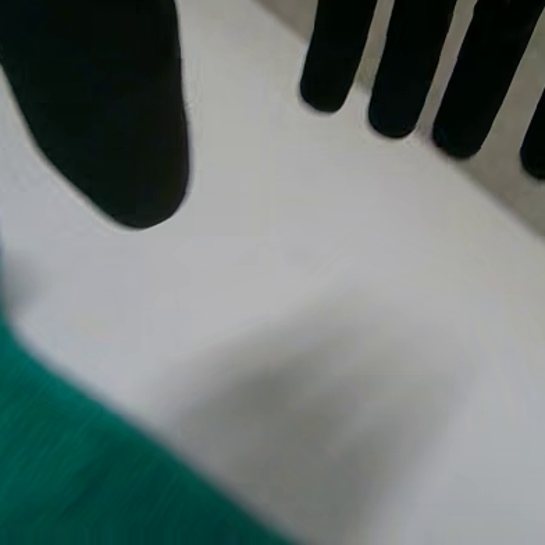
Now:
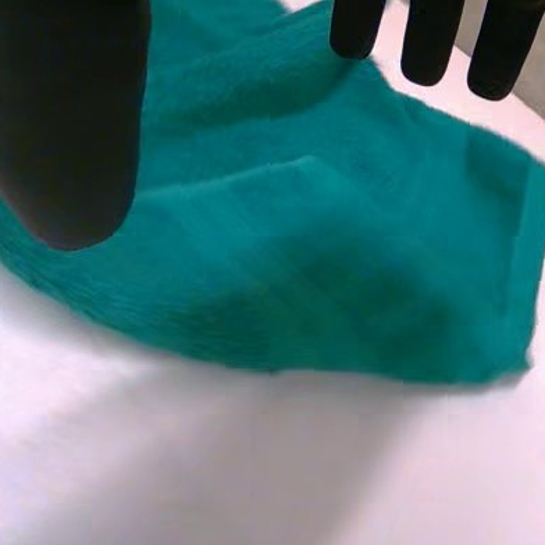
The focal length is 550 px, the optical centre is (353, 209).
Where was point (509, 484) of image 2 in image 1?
out of view
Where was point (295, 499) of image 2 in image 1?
out of view
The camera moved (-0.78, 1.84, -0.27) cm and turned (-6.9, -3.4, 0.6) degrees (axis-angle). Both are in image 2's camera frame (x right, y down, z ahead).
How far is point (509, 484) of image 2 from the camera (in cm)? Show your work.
Same point in image 1: out of view, so can't triangulate
Depth by eye: about 23.0 cm
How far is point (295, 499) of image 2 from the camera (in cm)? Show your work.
Same point in image 1: out of view, so can't triangulate
Depth by eye: about 18.4 cm
